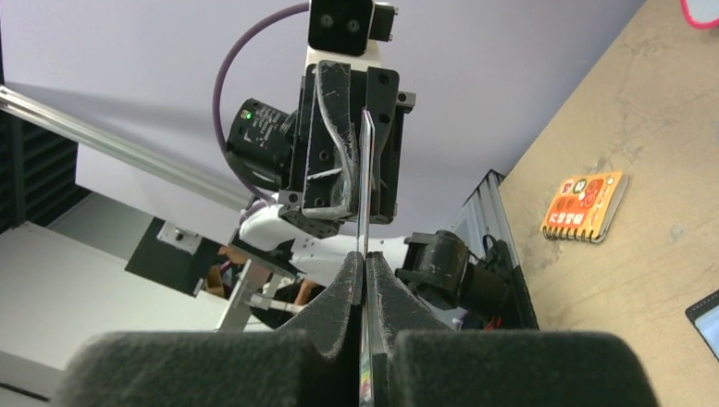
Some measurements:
How much distance separates the camera from the point at <1, 356>? Give it in cm.
Answer:
237 cm
quick q: the point at <301, 162> farther from cam than the point at <68, 190>? Write 1 for yes and 0 for no.
Answer:
0
Compare the point at <472, 17> with the point at <691, 19>: which one is closer to the camera?
Answer:
The point at <691, 19>
Checking: how far is the point at <193, 138> from my camera right now? Give it in cm.
Answer:
81 cm
In this picture, how far from the camera is the point at <37, 238>? Give it in cm.
Answer:
286 cm
